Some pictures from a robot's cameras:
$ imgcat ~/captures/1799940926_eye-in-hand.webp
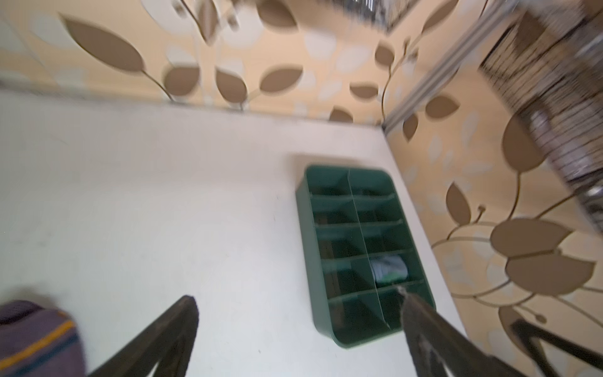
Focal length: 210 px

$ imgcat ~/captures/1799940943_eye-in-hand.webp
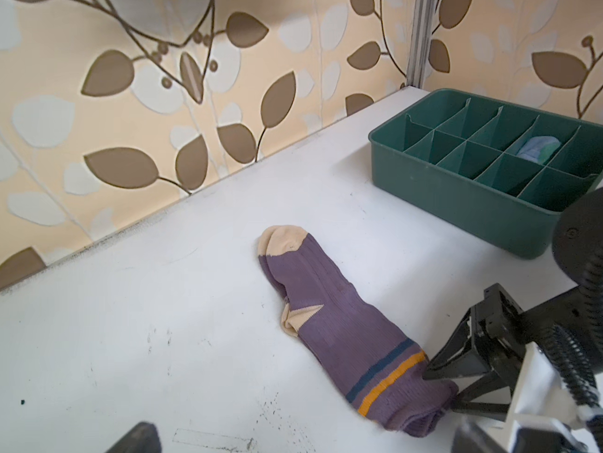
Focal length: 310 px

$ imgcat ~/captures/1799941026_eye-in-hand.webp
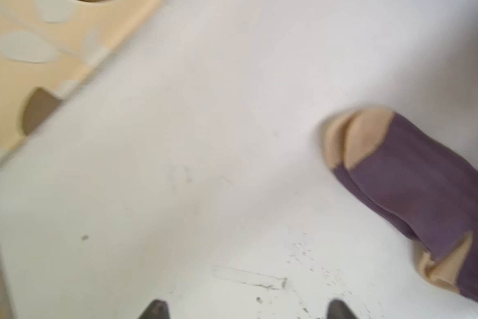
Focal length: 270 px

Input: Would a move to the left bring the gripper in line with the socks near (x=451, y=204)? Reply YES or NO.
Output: NO
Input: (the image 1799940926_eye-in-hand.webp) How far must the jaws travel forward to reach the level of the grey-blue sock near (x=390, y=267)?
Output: 10.2 in
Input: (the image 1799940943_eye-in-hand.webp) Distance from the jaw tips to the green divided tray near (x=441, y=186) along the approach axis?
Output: 15.2 in
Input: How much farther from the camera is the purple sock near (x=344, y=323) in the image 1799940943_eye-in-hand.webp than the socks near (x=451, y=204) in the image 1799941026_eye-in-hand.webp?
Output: 5.0 in
